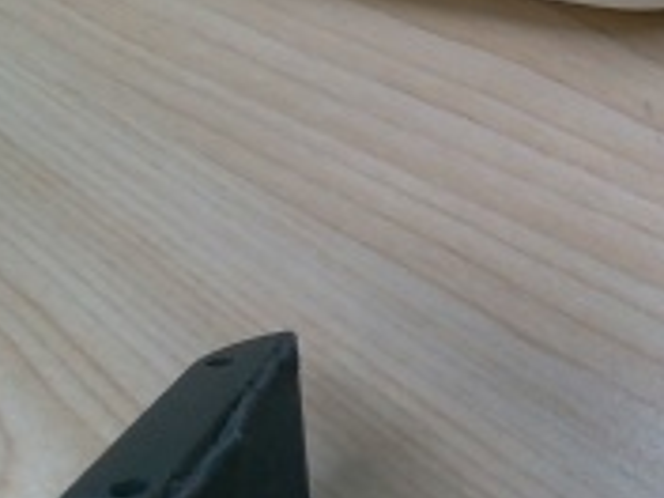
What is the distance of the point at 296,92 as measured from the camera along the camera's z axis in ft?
0.49

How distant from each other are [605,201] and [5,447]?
94 millimetres

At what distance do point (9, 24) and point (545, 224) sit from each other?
0.11m

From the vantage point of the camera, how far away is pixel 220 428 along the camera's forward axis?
2.97 inches

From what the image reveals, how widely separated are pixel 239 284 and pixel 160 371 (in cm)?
1.7

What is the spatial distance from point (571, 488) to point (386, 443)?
0.03m

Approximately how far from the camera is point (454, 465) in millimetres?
107

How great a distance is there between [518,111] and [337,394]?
59 millimetres

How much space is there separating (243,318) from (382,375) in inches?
0.92

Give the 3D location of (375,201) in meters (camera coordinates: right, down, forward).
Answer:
(0.007, -0.007, 0.134)

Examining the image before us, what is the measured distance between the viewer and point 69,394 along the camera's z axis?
12.4 cm

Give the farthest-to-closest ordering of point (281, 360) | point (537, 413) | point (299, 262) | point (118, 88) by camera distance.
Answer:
point (118, 88)
point (299, 262)
point (537, 413)
point (281, 360)

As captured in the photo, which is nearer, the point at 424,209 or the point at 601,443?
the point at 601,443

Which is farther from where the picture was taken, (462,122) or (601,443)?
(462,122)

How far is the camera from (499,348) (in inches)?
4.53

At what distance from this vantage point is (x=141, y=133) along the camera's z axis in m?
0.15

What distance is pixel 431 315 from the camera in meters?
0.12

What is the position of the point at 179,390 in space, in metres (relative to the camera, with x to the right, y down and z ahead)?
(-0.014, 0.014, 0.082)

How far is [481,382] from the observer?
11.3 centimetres

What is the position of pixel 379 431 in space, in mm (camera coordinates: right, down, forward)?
(7, 25, 112)

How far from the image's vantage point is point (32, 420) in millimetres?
123

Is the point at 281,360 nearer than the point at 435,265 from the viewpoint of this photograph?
Yes

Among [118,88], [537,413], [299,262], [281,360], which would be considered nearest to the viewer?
[281,360]
